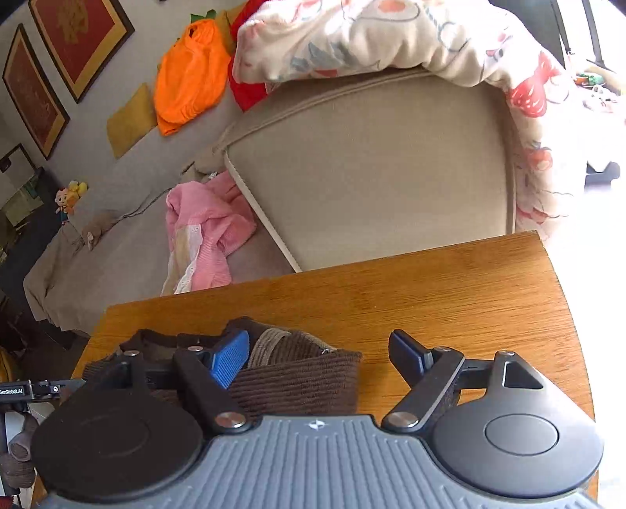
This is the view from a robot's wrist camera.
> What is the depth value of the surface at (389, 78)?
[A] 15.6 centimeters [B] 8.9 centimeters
[A]
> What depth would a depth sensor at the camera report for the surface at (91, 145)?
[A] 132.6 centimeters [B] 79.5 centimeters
[A]
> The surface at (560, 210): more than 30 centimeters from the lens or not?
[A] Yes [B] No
[B]
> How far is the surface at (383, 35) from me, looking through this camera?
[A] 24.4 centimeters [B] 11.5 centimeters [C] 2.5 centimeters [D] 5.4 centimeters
[B]
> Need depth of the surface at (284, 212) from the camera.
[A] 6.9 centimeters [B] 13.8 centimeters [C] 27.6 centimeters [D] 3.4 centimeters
[C]
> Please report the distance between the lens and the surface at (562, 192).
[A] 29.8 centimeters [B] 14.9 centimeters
[B]
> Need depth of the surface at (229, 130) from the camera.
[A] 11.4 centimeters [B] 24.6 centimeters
[B]
